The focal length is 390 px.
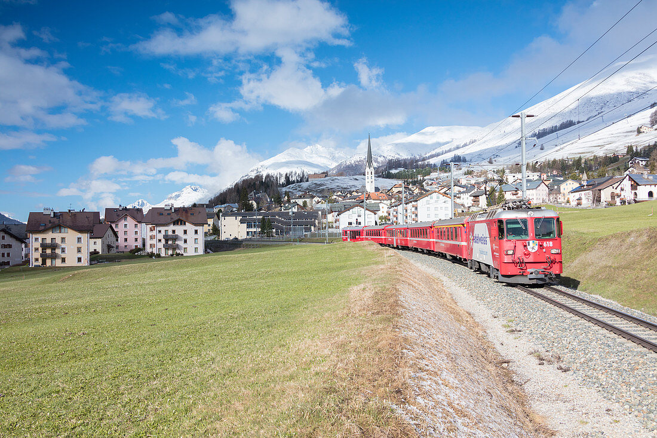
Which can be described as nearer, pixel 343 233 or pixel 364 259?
pixel 364 259

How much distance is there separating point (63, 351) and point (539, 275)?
777 inches

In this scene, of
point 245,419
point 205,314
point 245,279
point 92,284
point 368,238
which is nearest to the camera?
point 245,419

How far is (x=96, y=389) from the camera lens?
7.57 metres

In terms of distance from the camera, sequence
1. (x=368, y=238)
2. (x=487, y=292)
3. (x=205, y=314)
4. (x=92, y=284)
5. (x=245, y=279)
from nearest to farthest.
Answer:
(x=205, y=314), (x=487, y=292), (x=245, y=279), (x=92, y=284), (x=368, y=238)

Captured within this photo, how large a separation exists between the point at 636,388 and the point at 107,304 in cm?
2105

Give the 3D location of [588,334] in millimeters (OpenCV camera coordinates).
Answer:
(8062, 3573, 11992)

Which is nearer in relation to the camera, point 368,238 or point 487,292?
point 487,292

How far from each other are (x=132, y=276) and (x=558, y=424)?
35133 mm

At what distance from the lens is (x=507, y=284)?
21.9 m

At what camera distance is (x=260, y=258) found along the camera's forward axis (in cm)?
4231

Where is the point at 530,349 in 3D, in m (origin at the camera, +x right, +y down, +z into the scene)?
(6.18, 4.00, 11.84)

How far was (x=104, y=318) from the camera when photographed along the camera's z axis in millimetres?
15273

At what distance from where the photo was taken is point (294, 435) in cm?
523

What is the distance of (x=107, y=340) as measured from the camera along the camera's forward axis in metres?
11.5

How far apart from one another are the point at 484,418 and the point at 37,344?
1230 centimetres

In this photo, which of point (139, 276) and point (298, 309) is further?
point (139, 276)

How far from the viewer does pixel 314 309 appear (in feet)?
45.4

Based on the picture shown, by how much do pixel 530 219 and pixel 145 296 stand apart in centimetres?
2086

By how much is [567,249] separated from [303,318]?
23.0 m

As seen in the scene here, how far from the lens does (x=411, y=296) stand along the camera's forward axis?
15.1 metres

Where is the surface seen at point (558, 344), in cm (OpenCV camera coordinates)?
(699, 382, 1177)

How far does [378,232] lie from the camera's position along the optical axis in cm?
6294
